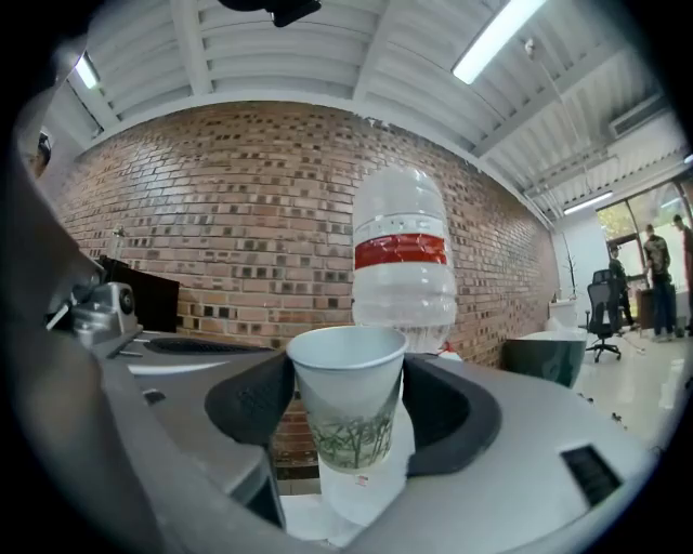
depth order the cup at pixel (347, 374) vs the surface at (455, 173) - farther = surface at (455, 173)
the cup at pixel (347, 374) to the surface at (276, 174) straight line (cm) = 93.7
the surface at (487, 252) z distance from camera (cm) = 110.7
farther target (the surface at (378, 215), the surface at (415, 329)) = surface at (378, 215)
depth reading for the surface at (357, 173) (cm) = 86.2
